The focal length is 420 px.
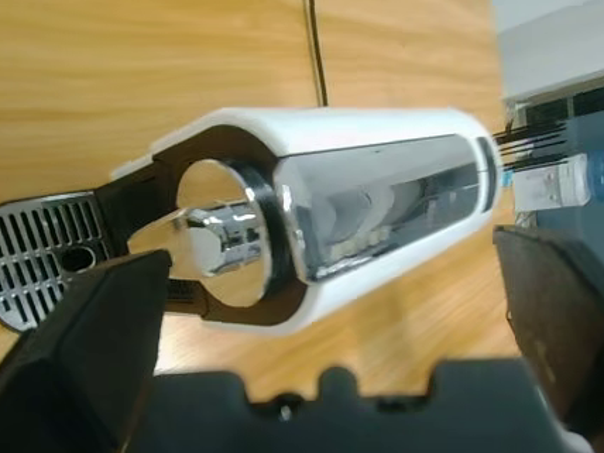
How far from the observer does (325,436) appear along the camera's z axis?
4.9 centimetres

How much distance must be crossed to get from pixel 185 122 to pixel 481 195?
248mm

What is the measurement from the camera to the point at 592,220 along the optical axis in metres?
2.230

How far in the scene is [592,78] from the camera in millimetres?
1971

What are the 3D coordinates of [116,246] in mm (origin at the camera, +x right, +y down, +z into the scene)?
(-123, 14, 284)

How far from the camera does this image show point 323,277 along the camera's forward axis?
0.166 meters

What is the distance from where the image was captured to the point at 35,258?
0.850 feet

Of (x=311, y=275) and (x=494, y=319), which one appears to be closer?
(x=311, y=275)

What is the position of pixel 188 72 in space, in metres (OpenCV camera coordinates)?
(-0.096, -0.129, 0.381)

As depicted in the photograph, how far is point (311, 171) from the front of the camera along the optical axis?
163 mm

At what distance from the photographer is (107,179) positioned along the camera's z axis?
1.054 feet

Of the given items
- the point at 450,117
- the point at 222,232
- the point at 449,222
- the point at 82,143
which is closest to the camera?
the point at 222,232

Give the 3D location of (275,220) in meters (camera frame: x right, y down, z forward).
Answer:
(-0.010, -0.002, 0.163)

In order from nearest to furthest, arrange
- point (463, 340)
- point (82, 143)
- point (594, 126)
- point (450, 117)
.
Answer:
point (450, 117), point (82, 143), point (463, 340), point (594, 126)

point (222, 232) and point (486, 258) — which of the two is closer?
point (222, 232)

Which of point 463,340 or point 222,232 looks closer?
point 222,232

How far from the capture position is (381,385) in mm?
534

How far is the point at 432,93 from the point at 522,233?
0.640m

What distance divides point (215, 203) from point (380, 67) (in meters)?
0.483

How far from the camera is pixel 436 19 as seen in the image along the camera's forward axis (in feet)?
2.339

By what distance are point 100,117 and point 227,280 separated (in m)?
0.206

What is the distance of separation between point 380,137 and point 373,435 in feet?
0.552

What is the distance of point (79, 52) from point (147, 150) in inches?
2.99
